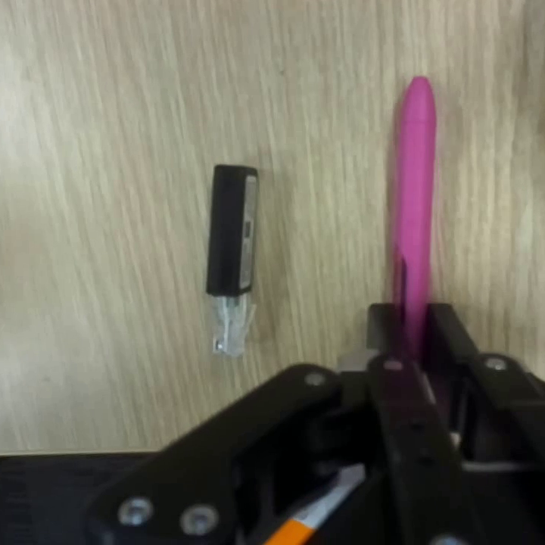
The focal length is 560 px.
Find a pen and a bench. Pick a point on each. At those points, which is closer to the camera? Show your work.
Pen: at (416, 173), depth ≈ 15.4 cm
Bench: at (59, 326), depth ≈ 19.3 cm
Depths: 15.4 < 19.3
Closer: pen
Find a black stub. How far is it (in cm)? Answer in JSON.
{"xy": [228, 231], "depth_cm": 16.0}
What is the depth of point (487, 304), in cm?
16.5
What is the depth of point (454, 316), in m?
0.157
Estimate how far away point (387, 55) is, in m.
0.159
